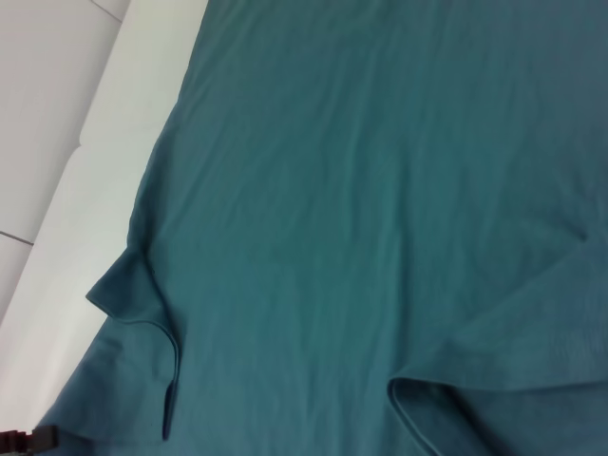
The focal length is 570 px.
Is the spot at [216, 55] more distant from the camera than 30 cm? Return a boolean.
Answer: true
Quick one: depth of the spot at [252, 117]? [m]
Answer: Estimated at 0.555 m.
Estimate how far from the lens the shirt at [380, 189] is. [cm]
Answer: Around 40.1 cm.
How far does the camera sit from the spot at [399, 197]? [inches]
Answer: About 15.2 in.
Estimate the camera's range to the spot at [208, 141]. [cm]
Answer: I'd say 59.5 cm.
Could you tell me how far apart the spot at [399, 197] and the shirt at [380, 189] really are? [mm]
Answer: About 19 mm apart.
